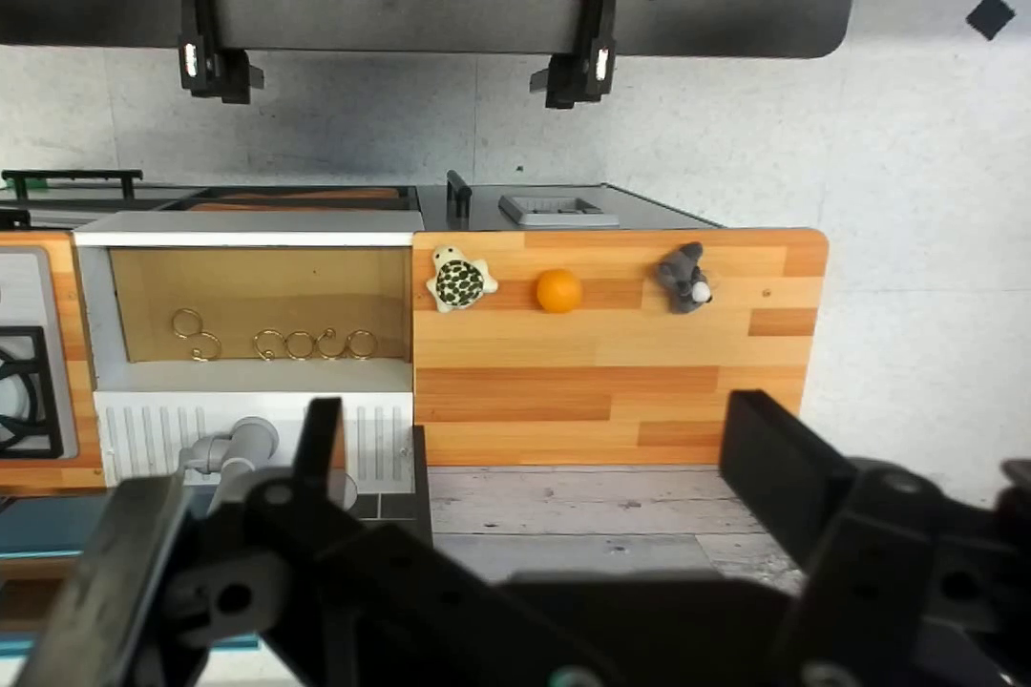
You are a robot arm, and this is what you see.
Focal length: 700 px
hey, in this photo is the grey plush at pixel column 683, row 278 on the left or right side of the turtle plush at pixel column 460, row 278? Right
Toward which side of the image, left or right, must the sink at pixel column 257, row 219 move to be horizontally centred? Right
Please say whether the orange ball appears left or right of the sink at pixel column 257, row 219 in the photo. Right
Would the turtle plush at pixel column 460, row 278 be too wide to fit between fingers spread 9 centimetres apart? No
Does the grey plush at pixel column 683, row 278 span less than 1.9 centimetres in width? No
